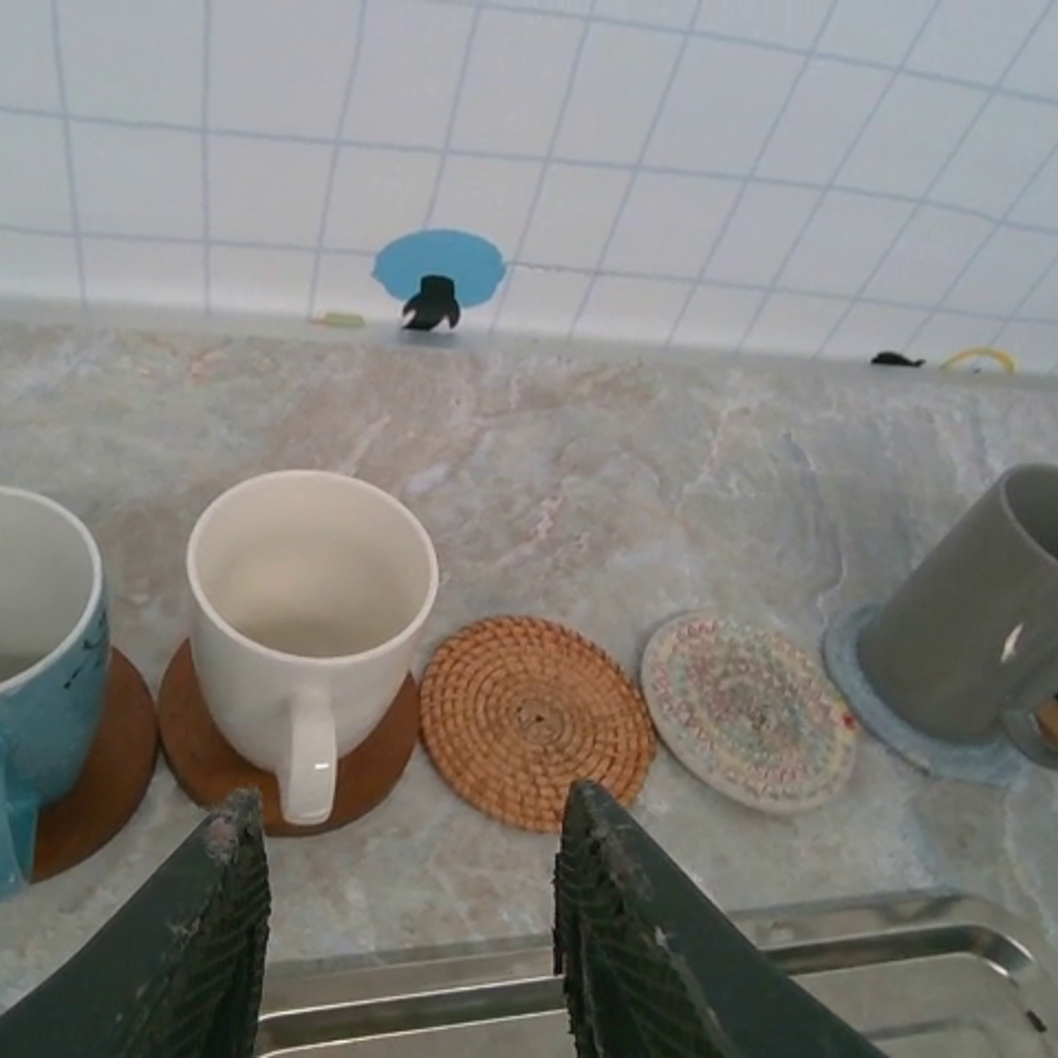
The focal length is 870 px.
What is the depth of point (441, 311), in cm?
61.1
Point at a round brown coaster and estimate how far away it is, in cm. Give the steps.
Location: (532, 710)
Edges: (426, 671), (643, 779)
Apparent size = sqrt((643 - 426)^2 + (779 - 671)^2) = 242 px
True size ≈ 10.5 cm
Distance = focal length * true size / apparent size = 870 * 10.5 / 242 = 37.7 cm
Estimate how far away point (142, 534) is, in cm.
42.4
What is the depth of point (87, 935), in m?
0.299
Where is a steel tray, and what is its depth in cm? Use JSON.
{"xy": [935, 975], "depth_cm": 34.0}
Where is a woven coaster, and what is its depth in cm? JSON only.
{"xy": [748, 710], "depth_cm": 40.5}
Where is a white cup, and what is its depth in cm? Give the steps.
Location: (311, 571)
Edges: (225, 736), (366, 483)
Apparent size = sqrt((366 - 225)^2 + (736 - 483)^2) = 290 px
True size ≈ 10.2 cm
Distance = focal length * true size / apparent size = 870 * 10.2 / 290 = 30.6 cm
